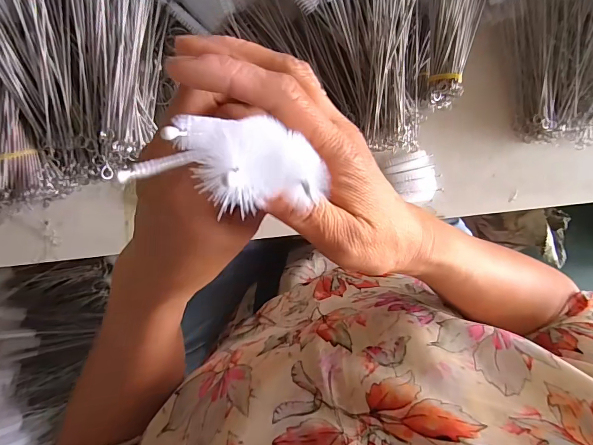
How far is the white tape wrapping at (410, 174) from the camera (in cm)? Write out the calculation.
Opposite edges: (402, 153), (420, 205)
True size: about 6.2 cm
Apparent size = sqrt((420 - 402)^2 + (205 - 153)^2) = 55 px
Focal length: about 360 px
Depth = focal length * true size / apparent size = 360 * 6.2 / 55 = 40.6 cm
